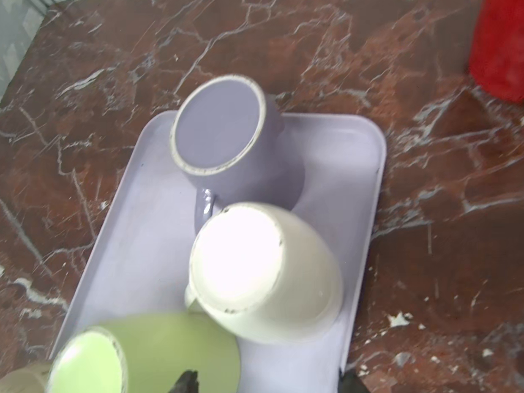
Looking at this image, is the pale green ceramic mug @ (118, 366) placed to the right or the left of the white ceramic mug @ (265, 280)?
Left
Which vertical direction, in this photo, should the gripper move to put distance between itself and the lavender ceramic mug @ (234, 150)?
Down
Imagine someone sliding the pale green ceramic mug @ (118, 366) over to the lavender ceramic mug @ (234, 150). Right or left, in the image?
Right
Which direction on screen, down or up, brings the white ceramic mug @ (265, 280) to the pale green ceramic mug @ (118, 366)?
Down
